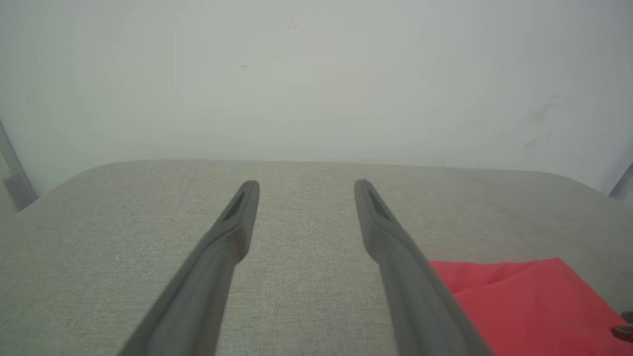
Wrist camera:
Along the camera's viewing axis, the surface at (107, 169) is 420 mm out.
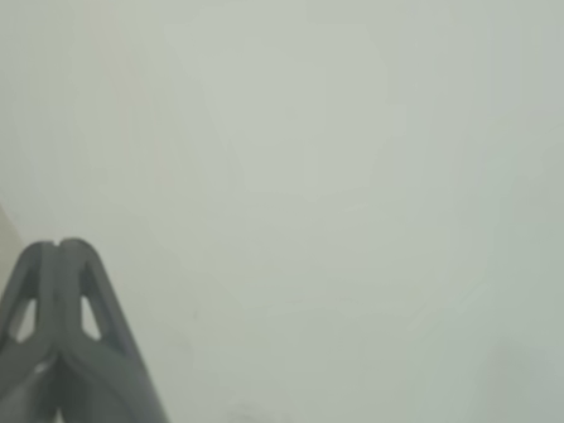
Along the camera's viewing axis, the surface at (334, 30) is 619 mm out.
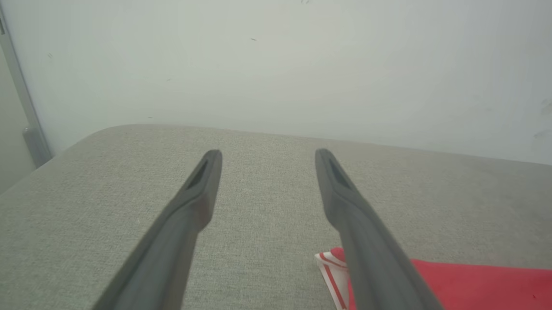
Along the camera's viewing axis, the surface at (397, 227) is 280 mm out.
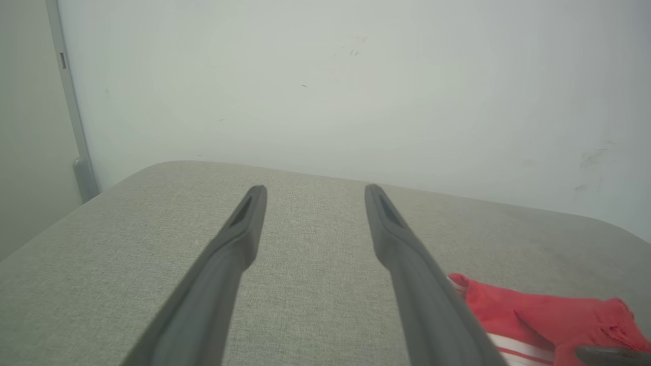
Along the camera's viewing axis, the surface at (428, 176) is 704 mm out.
